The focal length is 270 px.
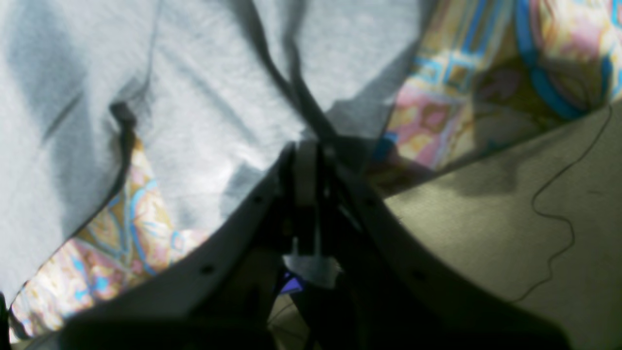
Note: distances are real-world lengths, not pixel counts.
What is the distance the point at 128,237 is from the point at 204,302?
18.1 cm

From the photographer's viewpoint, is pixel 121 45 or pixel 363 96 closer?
pixel 363 96

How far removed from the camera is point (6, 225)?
0.762 ft

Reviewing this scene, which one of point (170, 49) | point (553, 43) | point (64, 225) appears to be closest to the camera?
point (553, 43)

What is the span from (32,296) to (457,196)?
1.265 feet

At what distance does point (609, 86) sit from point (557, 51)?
0.023 meters

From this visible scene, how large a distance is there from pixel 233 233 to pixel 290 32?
0.082 metres

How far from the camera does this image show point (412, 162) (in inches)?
4.87

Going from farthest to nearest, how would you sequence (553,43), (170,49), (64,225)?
(64,225), (170,49), (553,43)

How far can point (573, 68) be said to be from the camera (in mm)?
97

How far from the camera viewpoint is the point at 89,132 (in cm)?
16.7

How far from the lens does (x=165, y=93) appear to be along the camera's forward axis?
13.2 cm

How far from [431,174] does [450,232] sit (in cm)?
3.0

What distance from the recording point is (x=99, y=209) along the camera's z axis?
0.190 metres

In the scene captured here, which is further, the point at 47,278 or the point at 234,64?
the point at 47,278

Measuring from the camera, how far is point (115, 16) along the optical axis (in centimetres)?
13.9

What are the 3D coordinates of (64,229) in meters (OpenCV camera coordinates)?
(-0.196, 0.043, 0.209)

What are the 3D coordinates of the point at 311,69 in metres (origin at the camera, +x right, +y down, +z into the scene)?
(0.000, -0.044, 0.111)

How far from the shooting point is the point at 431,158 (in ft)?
0.396

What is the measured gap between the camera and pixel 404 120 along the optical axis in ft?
0.391

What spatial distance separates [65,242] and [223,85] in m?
0.208

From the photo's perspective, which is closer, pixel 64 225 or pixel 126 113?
pixel 126 113

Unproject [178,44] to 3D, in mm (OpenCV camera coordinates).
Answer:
(-61, -60, 122)
